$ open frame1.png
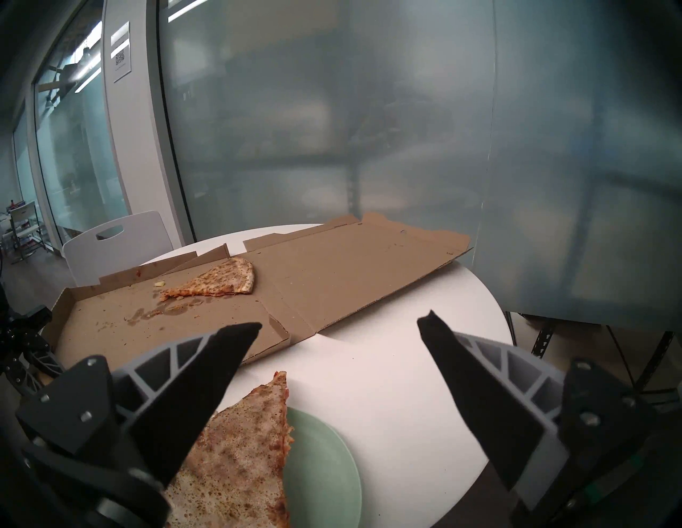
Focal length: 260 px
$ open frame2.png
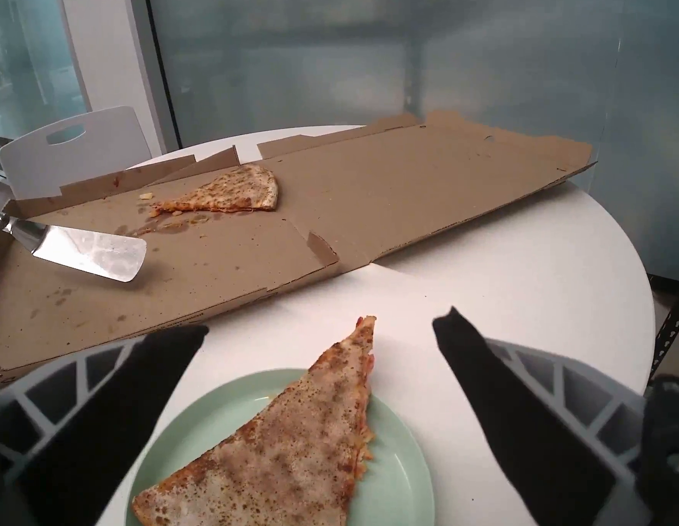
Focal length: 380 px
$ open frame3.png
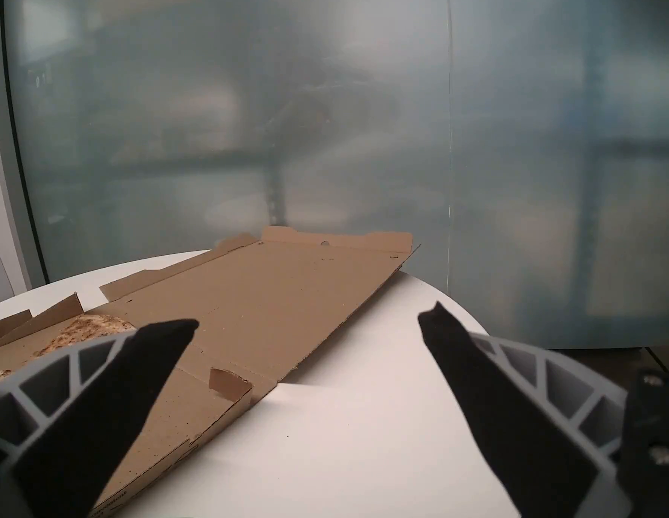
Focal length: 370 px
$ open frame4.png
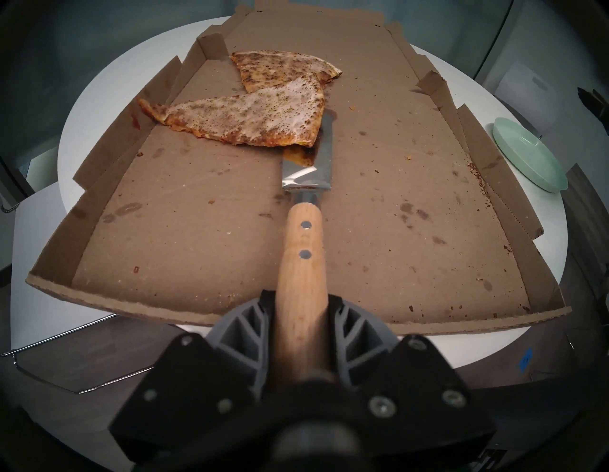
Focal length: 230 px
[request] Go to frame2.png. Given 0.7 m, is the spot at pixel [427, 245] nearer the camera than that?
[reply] yes
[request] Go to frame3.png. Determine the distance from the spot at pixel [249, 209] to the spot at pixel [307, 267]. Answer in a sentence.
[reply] As the crow flies, the spot at pixel [249, 209] to the spot at pixel [307, 267] is 0.323 m.
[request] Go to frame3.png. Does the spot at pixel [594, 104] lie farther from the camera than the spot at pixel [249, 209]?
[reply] no
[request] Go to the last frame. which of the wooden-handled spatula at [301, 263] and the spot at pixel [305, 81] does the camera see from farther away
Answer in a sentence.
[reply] Of the wooden-handled spatula at [301, 263] and the spot at pixel [305, 81], the more distant from the viewpoint is the spot at pixel [305, 81].
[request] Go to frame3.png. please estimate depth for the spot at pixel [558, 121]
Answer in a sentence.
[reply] The distance from the camera to the spot at pixel [558, 121] is 0.735 m.
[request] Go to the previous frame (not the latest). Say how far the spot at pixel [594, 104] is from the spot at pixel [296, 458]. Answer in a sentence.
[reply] The vector from the spot at pixel [594, 104] to the spot at pixel [296, 458] has a length of 0.861 m.
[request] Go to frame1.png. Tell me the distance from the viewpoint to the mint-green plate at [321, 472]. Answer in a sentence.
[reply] The z-distance from the camera to the mint-green plate at [321, 472] is 0.214 m.
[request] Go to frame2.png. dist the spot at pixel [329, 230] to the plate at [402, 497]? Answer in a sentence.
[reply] The 3D distance between the spot at pixel [329, 230] and the plate at [402, 497] comes to 0.329 m.
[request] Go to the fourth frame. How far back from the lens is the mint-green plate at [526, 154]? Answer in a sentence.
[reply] From where the picture was taken, the mint-green plate at [526, 154] is about 0.357 m away.
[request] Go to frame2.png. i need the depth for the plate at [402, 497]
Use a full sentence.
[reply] The distance from the camera to the plate at [402, 497] comes out to 0.220 m.
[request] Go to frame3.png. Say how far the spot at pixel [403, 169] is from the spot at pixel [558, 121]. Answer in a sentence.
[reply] Between the spot at pixel [403, 169] and the spot at pixel [558, 121], the distance is 0.342 m.
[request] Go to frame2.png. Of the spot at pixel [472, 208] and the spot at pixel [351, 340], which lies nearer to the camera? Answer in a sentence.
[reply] For the spot at pixel [472, 208] versus the spot at pixel [351, 340], closer to the camera is the spot at pixel [351, 340].
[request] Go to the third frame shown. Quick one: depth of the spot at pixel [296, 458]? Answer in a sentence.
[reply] The camera is separated from the spot at pixel [296, 458] by 0.311 m.
